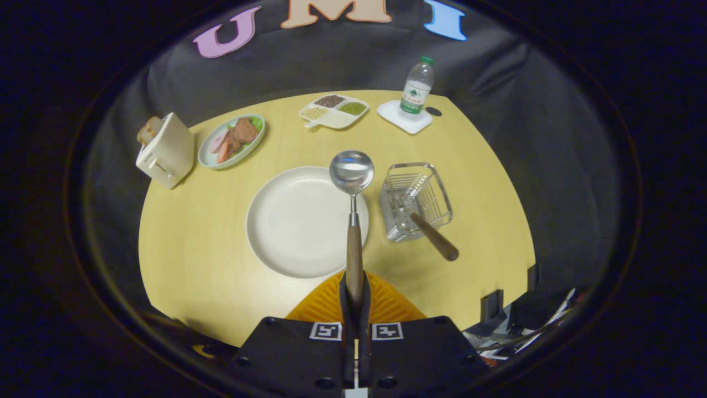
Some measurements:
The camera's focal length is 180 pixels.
**Question:** Which of the spot at (475,192) and the spot at (464,271) is at the front, depth-wise?
**Answer:** spot at (464,271)

**Question:** Of the spot at (326,150) and the spot at (309,232), which is a longer way from the camera?
**Answer:** spot at (326,150)

**Question:** What's the distance from my viewpoint to the spot at (458,261) in millimetres? No need to be exact. Number only.
**Answer:** 287

**Question:** The spot at (249,223) is how far from the spot at (326,150) in millimetres? No need to be exact. Number only.
**Answer:** 244

